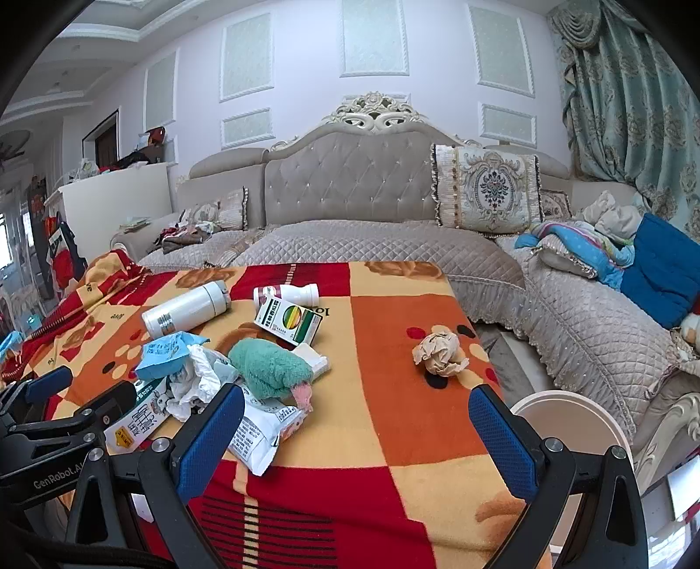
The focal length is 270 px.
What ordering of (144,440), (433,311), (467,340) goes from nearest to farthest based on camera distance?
(144,440)
(467,340)
(433,311)

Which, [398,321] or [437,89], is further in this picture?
[437,89]

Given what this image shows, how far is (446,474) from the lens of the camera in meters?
0.20

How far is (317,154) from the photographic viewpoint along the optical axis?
1.48m

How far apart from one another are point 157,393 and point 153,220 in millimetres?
1994

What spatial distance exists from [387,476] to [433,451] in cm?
5.0

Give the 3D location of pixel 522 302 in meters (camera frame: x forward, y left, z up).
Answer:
(1.056, -0.772, 0.039)

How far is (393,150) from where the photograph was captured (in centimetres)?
140.3

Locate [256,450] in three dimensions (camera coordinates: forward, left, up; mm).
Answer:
(199, 82, -119)

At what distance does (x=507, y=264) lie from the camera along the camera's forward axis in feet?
3.50

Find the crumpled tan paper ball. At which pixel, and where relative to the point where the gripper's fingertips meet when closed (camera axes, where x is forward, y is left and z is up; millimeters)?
(440, 352), offset (163, -98, -11)

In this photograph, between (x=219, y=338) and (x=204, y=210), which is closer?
(x=219, y=338)

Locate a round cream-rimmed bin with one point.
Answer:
[578,416]

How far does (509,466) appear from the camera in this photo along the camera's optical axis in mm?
68

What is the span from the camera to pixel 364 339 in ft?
1.25

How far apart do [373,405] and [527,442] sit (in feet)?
0.72

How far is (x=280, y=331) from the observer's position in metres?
0.37

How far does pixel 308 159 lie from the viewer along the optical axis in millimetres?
1497

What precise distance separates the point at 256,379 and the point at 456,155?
1516 millimetres
